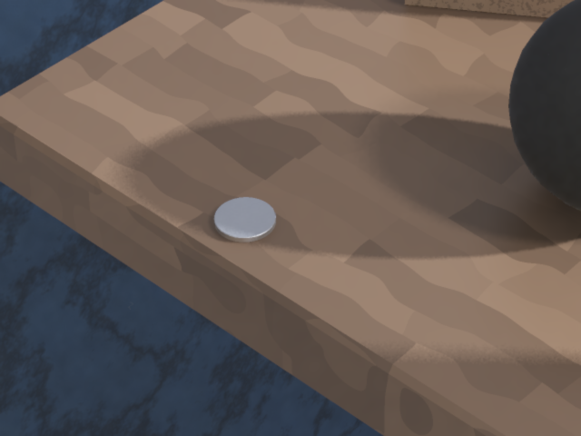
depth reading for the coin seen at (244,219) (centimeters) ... 50.4
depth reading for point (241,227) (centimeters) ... 50.1
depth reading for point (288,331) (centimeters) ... 48.7
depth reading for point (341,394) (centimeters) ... 48.4
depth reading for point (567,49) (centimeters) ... 47.0
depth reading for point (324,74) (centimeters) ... 56.1
